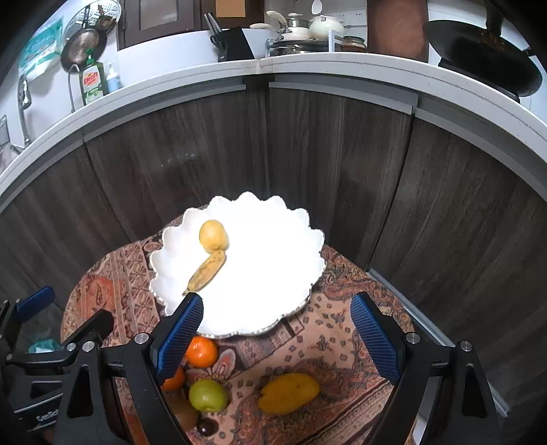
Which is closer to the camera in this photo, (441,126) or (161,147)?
(441,126)

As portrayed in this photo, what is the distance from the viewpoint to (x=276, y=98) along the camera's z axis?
0.412 metres

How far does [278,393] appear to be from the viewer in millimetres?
195

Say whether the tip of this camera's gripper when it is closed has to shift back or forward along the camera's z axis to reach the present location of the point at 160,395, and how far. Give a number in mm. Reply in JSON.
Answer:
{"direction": "back", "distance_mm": 86}

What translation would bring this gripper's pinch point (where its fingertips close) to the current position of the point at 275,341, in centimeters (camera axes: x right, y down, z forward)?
(-0.3, 11.5, 14.6)

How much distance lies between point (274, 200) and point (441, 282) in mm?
344

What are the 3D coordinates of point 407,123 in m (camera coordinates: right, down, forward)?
(0.175, -0.150, 0.213)

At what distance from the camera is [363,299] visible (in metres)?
0.100

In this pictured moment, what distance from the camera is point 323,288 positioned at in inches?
13.20

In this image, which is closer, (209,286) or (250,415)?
(250,415)

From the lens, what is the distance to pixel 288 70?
0.319 m

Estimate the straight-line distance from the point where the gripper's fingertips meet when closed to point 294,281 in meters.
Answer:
0.205

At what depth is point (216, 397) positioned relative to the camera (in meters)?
0.186

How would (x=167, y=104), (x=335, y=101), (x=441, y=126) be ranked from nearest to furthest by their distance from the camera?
(x=441, y=126) < (x=335, y=101) < (x=167, y=104)

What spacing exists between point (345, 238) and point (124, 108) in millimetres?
554

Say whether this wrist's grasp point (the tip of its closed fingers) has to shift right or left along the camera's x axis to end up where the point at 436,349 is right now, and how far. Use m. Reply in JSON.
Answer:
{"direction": "right", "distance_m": 0.062}

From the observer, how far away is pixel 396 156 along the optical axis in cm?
25.5

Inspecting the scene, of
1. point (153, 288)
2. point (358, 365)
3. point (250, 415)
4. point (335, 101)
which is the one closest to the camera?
point (250, 415)

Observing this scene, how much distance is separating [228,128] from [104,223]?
39.9 cm

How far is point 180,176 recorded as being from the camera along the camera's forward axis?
0.470 metres

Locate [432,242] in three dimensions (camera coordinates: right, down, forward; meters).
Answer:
(0.241, 0.011, 0.261)

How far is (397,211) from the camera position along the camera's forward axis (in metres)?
0.301

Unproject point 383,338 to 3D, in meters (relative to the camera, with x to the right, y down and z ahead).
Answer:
(0.044, 0.042, 0.071)

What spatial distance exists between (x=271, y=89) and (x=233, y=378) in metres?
0.567

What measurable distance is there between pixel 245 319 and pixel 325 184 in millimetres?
301

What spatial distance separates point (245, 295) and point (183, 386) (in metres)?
0.178

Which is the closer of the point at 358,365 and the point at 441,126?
the point at 441,126
